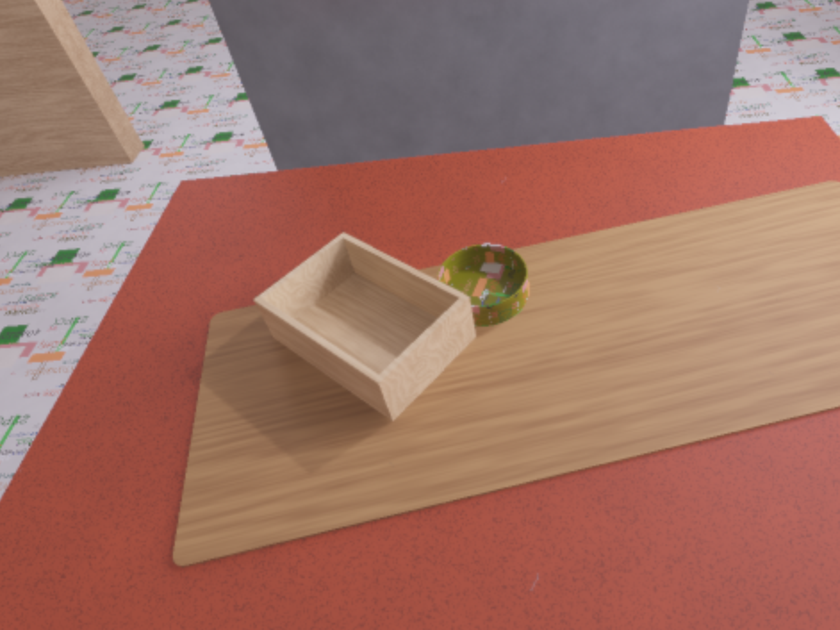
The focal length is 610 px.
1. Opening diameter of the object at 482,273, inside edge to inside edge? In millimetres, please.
72
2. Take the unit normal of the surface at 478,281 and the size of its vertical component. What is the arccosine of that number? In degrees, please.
0
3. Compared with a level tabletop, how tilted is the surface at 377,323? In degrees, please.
0
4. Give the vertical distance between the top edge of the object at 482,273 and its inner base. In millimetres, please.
21
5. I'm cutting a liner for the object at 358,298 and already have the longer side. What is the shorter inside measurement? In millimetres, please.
85
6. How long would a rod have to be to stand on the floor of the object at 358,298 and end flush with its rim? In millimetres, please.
41
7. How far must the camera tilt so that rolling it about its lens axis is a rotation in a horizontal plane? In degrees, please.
44
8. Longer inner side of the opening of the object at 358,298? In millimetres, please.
130
